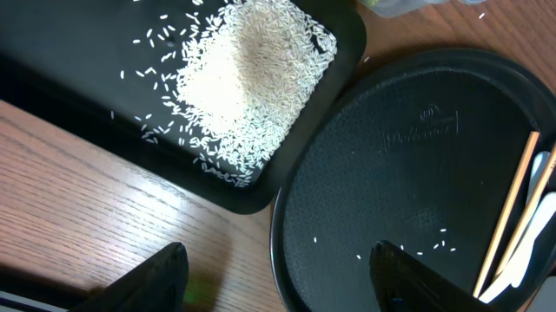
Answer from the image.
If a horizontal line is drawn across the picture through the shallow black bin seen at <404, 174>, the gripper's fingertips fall below it.
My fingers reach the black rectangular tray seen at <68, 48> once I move 7 inches left, 2 inches up and 6 inches forward.
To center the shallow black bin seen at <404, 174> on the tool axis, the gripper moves 5 inches right and 3 inches down.
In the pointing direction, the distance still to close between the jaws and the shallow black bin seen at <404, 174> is 7 inches.
